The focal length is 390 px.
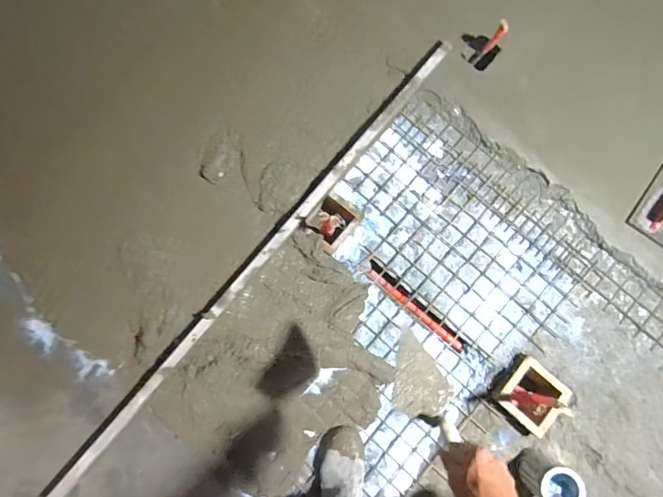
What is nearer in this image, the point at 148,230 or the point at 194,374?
the point at 194,374

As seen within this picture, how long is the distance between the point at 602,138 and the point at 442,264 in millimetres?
671

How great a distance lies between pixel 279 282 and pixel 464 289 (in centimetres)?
53.2

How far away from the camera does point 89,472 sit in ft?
3.34

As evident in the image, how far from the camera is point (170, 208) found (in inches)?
51.58

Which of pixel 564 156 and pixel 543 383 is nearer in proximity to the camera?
pixel 543 383

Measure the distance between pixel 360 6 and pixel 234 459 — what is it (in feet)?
4.58

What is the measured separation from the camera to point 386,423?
3.559 ft

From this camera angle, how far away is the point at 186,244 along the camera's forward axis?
1117 millimetres

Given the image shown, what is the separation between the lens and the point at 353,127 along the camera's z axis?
1177 millimetres

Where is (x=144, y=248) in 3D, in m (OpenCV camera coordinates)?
(-0.527, -0.001, 1.103)

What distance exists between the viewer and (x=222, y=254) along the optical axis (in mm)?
1121

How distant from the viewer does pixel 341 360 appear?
42.25 inches

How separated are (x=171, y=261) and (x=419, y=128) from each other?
32.64 inches

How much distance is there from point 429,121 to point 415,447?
3.093ft

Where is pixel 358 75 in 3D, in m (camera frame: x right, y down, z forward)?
(0.082, -0.533, 1.209)

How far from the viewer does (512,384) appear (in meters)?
1.07

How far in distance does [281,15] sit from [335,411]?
122.4cm

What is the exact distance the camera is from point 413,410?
2.169 ft

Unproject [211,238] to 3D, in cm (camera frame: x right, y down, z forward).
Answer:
(-34.5, -2.8, 112.7)

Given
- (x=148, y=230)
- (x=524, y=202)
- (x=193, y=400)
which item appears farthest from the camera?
(x=148, y=230)

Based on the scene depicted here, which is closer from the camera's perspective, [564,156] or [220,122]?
[220,122]

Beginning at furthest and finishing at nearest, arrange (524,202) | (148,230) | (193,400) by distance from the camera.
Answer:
(148,230) > (524,202) > (193,400)
